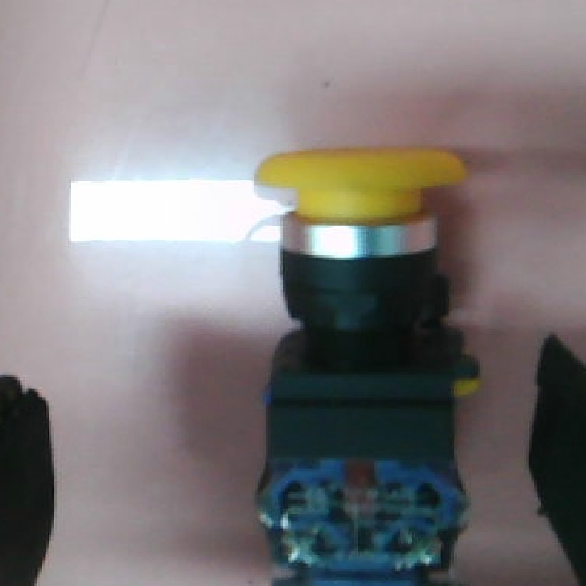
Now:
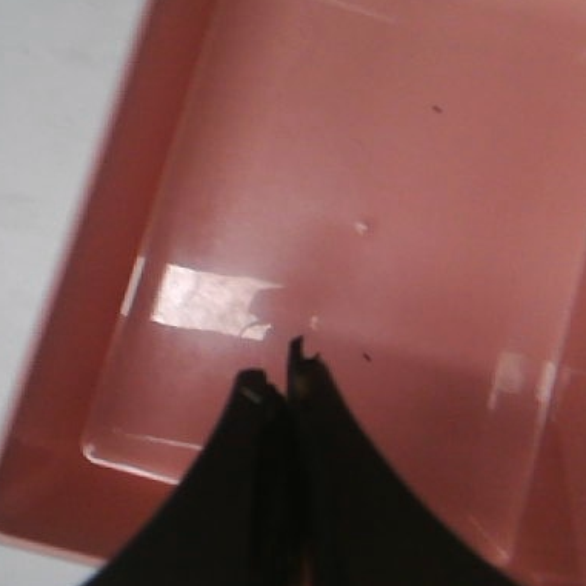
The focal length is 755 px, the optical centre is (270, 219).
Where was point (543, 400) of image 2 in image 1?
out of view
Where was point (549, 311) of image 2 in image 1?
out of view
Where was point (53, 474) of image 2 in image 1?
out of view
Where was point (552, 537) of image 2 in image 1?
out of view
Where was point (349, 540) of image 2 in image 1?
on the gripper
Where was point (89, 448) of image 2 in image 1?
out of view
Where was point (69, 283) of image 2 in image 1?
out of view
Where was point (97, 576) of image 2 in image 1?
on the gripper
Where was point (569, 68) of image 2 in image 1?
out of view
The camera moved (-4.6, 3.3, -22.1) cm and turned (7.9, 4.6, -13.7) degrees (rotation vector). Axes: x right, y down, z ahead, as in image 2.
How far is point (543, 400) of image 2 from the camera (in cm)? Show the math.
Match in image 1: out of view, so can't triangulate
Depth by eye ≈ 37.9 cm
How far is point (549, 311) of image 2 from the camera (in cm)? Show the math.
Match in image 1: out of view, so can't triangulate
Depth by eye ≈ 38.4 cm
